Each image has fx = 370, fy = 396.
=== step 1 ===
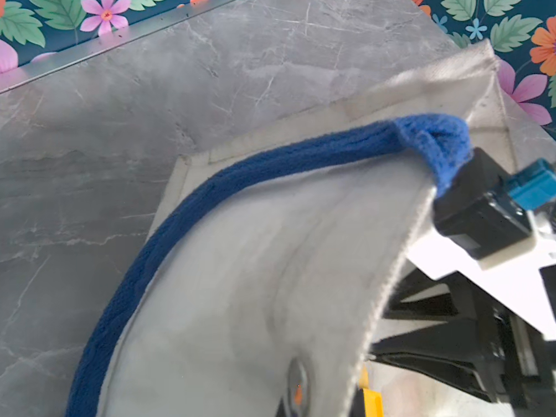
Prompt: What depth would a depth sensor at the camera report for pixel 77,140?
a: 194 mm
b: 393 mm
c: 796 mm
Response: b: 393 mm

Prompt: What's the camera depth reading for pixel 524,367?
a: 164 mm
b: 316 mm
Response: a: 164 mm

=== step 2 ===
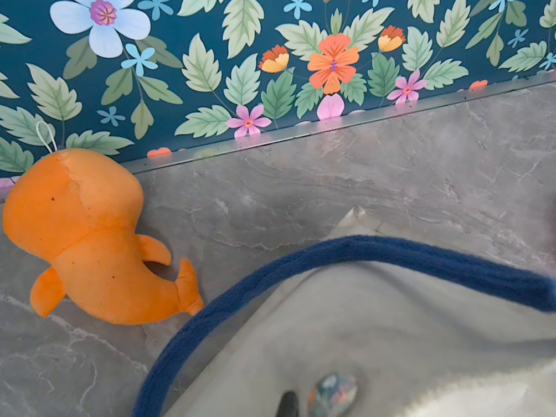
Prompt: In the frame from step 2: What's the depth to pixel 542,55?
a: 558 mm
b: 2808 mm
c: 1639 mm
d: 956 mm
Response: a: 558 mm

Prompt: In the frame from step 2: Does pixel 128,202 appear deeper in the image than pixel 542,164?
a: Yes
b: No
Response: b: No

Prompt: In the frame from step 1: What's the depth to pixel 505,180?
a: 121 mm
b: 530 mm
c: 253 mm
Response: a: 121 mm

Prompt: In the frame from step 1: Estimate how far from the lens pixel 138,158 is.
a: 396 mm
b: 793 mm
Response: a: 396 mm

